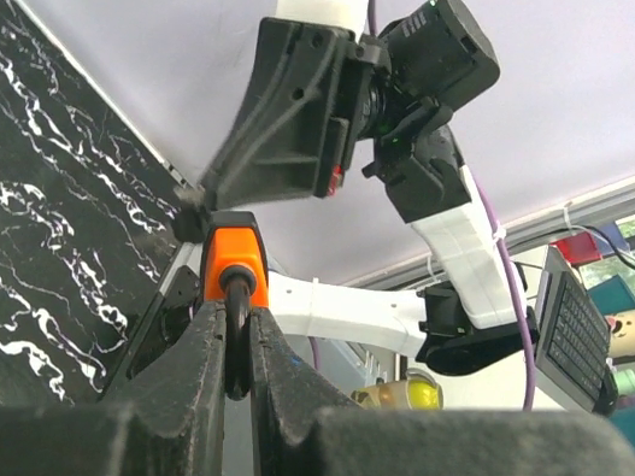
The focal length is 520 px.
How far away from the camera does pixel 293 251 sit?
0.942 meters

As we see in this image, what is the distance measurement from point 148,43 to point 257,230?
0.643 m

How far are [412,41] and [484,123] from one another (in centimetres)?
41.5

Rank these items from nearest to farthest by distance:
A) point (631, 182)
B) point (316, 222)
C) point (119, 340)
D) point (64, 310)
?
point (64, 310) < point (119, 340) < point (631, 182) < point (316, 222)

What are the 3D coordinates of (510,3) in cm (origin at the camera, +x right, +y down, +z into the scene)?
(22.2, -27.4, 64.7)

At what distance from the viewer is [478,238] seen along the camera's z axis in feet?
1.575

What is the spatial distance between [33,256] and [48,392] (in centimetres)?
14.7

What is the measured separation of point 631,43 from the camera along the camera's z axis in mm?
664

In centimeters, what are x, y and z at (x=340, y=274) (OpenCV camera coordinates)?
(3.8, 6.6, 96.4)

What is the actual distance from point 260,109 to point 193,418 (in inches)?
10.05

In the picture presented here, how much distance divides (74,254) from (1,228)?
8.8cm

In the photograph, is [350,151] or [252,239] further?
[350,151]

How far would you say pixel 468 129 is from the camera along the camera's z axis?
0.755m

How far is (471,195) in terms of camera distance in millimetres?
444

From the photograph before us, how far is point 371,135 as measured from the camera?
0.386 m

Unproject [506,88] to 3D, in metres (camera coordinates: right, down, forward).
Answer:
(0.240, -0.192, 0.712)

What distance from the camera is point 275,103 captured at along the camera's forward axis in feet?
0.977

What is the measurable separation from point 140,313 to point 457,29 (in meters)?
0.475

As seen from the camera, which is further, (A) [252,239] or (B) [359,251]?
(B) [359,251]

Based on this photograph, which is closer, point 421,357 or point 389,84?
point 389,84

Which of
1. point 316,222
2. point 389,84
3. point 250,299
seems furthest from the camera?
point 316,222

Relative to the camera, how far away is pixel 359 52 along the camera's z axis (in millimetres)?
312

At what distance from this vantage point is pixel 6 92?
0.575m
